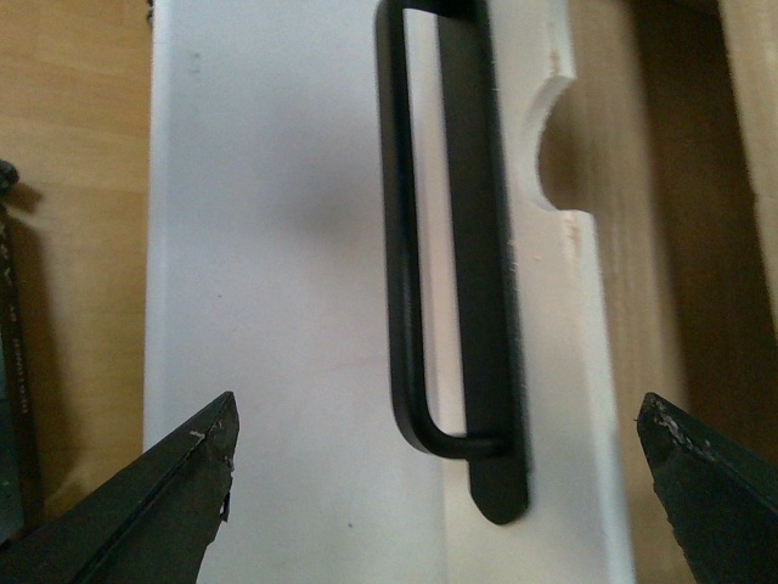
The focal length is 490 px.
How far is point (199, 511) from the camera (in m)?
0.083
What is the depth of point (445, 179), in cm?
17.6
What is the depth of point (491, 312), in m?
0.151
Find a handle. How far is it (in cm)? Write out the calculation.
Pixel: (492, 447)
Opposite edges: (387, 264), (511, 258)
Apparent span = √((511 - 387)² + (264 - 258)²) = 124 px
Physical span ≈ 3.8 cm
Depth = focal length × physical span / apparent span = 490 × 3.8 / 124 = 15.0 cm
